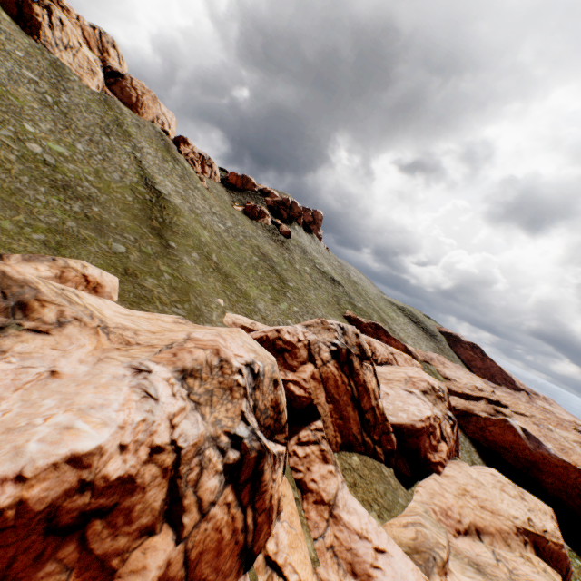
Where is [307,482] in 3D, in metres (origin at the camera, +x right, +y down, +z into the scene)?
(1.08, 12.39, 18.75)

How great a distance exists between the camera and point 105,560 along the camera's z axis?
8.19m

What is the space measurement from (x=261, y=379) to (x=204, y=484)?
19.9 ft

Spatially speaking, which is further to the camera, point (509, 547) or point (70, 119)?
point (70, 119)

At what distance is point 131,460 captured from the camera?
8.91 m

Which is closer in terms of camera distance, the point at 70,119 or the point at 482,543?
the point at 482,543

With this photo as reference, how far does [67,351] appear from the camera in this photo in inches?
505

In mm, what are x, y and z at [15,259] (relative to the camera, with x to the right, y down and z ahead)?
(-14940, -1704, 15805)

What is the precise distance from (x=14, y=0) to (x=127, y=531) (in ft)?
220

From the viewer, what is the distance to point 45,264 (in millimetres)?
16703

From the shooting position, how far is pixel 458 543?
22.3m

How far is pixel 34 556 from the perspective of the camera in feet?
22.9

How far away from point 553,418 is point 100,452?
86.4 metres

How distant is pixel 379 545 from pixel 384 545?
33 cm

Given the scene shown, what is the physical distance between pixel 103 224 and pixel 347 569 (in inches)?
1218

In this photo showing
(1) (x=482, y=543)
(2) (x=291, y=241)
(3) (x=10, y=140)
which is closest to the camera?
(1) (x=482, y=543)

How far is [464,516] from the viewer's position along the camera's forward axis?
24156 mm

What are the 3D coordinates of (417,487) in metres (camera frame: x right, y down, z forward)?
(11.33, 17.58, 25.98)

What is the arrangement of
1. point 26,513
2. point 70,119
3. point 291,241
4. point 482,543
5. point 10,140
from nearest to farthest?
point 26,513, point 482,543, point 10,140, point 70,119, point 291,241

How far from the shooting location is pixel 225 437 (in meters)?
12.0

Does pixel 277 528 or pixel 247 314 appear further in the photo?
pixel 247 314

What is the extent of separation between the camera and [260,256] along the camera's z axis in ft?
164

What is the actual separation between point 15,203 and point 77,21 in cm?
6682
